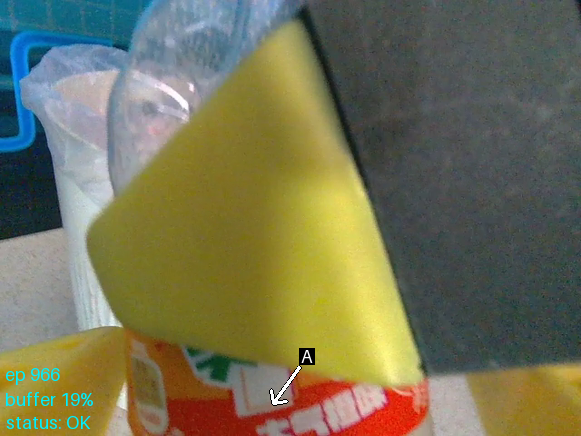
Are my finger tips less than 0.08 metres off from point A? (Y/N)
Y.

